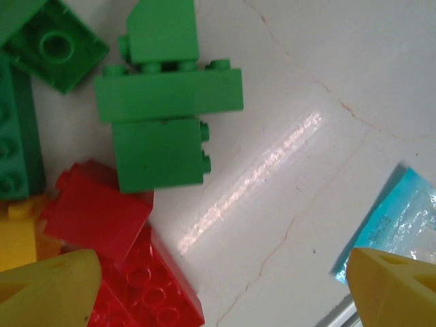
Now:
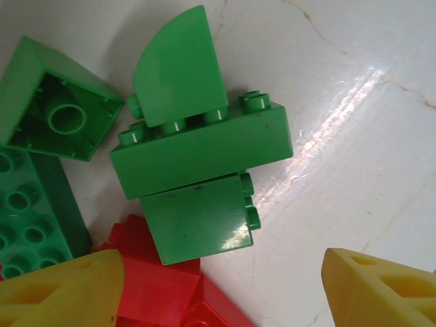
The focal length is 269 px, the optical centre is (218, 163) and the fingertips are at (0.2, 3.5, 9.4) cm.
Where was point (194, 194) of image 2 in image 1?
[160, 128]
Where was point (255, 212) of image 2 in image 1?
[208, 158]
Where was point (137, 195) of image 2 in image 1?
[110, 121]
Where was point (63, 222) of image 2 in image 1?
[26, 147]
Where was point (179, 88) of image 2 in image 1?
[163, 36]
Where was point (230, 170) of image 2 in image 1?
[193, 111]
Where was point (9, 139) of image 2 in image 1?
[4, 43]
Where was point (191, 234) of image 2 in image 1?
[151, 165]
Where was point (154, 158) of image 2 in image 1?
[132, 90]
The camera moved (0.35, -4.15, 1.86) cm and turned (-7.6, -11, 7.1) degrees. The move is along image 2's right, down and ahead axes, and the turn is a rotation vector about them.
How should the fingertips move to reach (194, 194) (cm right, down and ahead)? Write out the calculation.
Match in image 1: (160, 128)
Lens distortion: small
Without the rotation = (160, 128) rotated by (7.6, 11, -7.1) degrees = (206, 96)
Parallax in y = 96 - 194 = -98 px
Pixels from centre = 96 - 163 = -67 px
Depth = (focal length * move down - pixels from centre * move ahead) / parallax = (269 * (-4.15) - (-67) * 1.86) / (-98) = (-1116.35 - (-124.62)) / (-98) = -991.73 / (-98) = 10.1 cm
Right of the camera = (x - centre x) * depth / focal length = (194 - 218) * 10.1 / 269 = -0.9 cm
Down from the camera = (y - centre y) * depth / focal length = (194 - 163) * 10.1 / 269 = 1.2 cm
Offset = (right, down, depth) - fingertips = (-0.9, 1.2, 10.1) - (0.2, 3.5, 9.4) = (-1.1, -2.3, 0.7) cm
If I closed now, would that point be between the fingertips? no
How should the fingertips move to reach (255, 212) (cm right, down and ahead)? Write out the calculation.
Match in image 1: (208, 158)
Lens distortion: small
Without the rotation = (208, 158) rotated by (7.6, 11, -7.1) degrees = (257, 120)
Parallax in y = 120 - 212 = -92 px
Pixels from centre = 120 - 163 = -43 px
Depth = (focal length * move down - pixels from centre * move ahead) / parallax = (269 * (-4.15) - (-43) * 1.86) / (-92) = (-1116.35 - (-79.98)) / (-92) = -1036.37 / (-92) = 11.3 cm
Right of the camera = (x - centre x) * depth / focal length = (255 - 218) * 11.3 / 269 = 1.6 cm
Down from the camera = (y - centre y) * depth / focal length = (212 - 163) * 11.3 / 269 = 2.1 cm
Offset = (right, down, depth) - fingertips = (1.6, 2.1, 11.3) - (0.2, 3.5, 9.4) = (1.4, -1.4, 1.9) cm
If I closed now, would that point be between the fingertips? no
